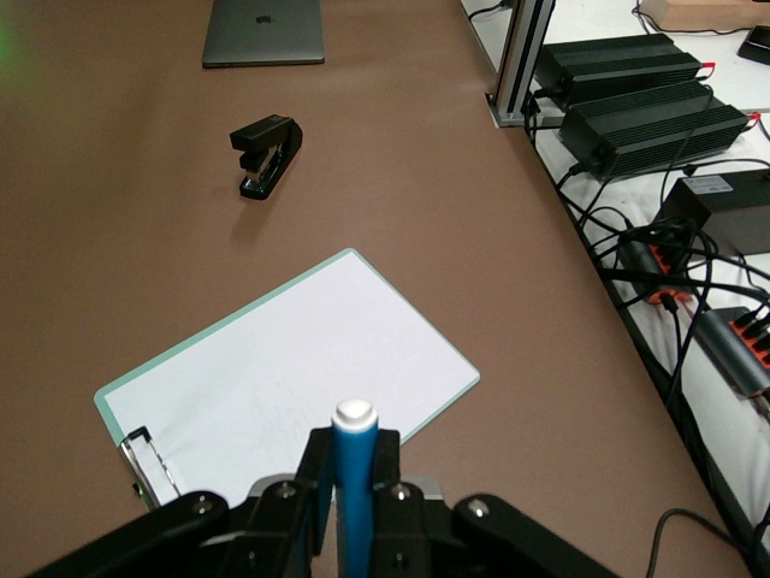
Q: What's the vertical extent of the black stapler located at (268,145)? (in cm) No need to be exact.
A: 9 centimetres
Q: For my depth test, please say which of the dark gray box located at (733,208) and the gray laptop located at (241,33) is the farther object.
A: the gray laptop
